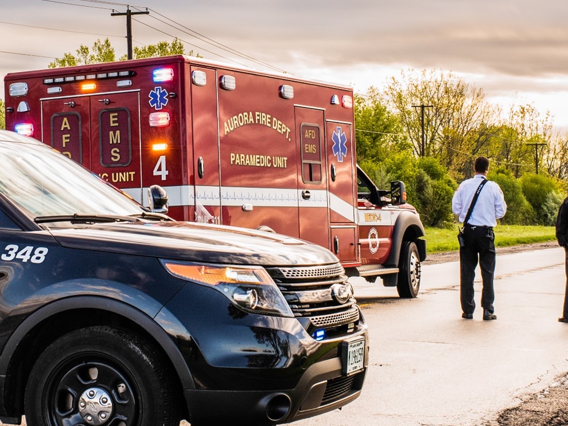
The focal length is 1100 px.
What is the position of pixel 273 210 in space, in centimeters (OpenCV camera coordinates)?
(-14, -3, 1309)

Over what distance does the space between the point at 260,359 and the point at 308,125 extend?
8850 millimetres

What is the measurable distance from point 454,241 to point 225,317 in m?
33.9

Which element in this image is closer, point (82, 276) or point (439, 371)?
point (82, 276)

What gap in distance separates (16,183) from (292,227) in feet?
25.5

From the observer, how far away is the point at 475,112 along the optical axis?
78956 mm

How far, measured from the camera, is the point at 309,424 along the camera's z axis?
23.4ft

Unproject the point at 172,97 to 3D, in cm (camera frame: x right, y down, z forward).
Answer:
(-116, -120, 1144)

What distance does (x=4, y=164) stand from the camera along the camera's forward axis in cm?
617

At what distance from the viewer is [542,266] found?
25011 mm

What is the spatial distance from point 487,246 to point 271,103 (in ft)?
10.1

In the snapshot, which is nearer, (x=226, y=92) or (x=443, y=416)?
(x=443, y=416)

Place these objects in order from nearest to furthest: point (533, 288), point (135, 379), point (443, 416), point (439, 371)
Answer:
point (135, 379) → point (443, 416) → point (439, 371) → point (533, 288)

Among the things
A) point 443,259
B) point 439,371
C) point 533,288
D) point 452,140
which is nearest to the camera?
point 439,371

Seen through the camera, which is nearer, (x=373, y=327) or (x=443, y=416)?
(x=443, y=416)

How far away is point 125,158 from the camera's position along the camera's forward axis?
11757 mm

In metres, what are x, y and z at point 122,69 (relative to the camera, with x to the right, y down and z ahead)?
(-1.73, -1.54, 11.71)

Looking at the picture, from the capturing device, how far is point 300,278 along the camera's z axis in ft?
18.8

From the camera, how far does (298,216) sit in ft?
45.1

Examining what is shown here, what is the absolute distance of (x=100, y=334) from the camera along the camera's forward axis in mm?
5411

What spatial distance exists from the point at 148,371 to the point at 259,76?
7965 millimetres

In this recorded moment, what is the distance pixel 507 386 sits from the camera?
875 centimetres

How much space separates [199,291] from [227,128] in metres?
6.92
